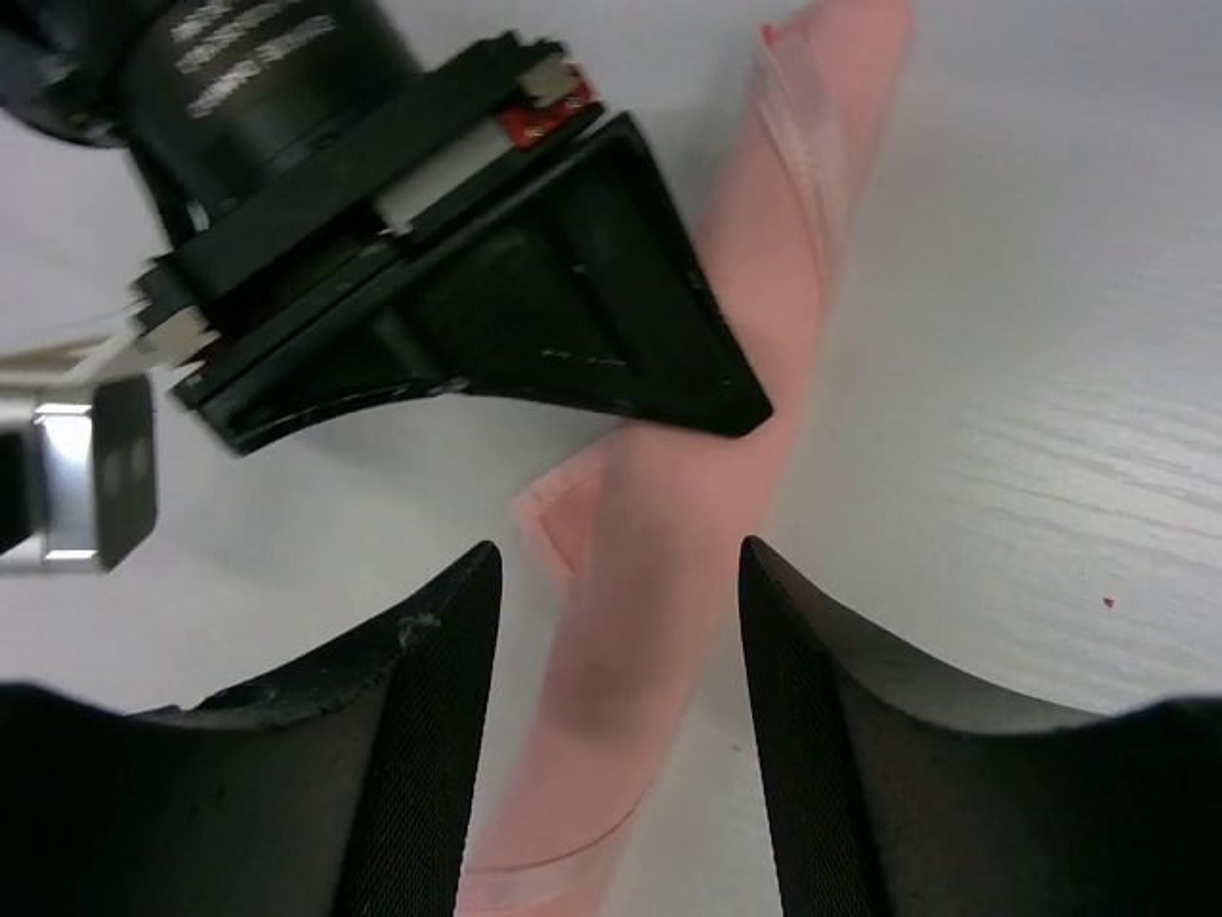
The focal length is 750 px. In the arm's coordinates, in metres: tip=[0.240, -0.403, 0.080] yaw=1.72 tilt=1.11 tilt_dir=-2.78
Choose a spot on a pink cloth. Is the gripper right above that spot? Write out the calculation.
Pink cloth: pixel (638, 524)
Spot straight below the gripper: (683, 565)
Error right in the image: about -0.010 m
Error up in the image: about 0.011 m
Image right, in the arm's axes = (cos(yaw), sin(yaw)) = (cos(1.72), sin(1.72)) = (-0.149, 0.989)
Image up, in the arm's axes = (-sin(yaw), cos(yaw)) = (-0.989, -0.149)
Move = error right * image right + error up * image up = -0.010 * (-0.149, 0.989) + 0.011 * (-0.989, -0.149) = (-0.009, -0.012) m
Target = tip + move = (0.240, -0.403) + (-0.009, -0.012) = (0.231, -0.415) m
Length of the move = sqrt((-0.009)^2 + (-0.012)^2) = 0.015 m
Lined up (within 0.02 m)? 0.015 < 0.02, so yes
